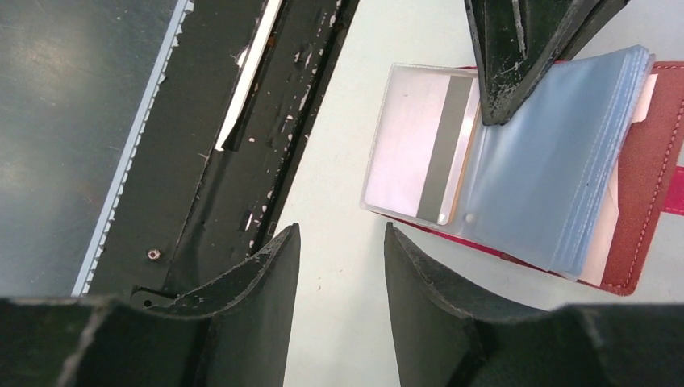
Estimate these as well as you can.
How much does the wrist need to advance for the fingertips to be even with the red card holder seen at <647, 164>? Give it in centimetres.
2 centimetres in the pointing direction.
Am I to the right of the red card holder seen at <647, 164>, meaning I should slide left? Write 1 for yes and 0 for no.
0
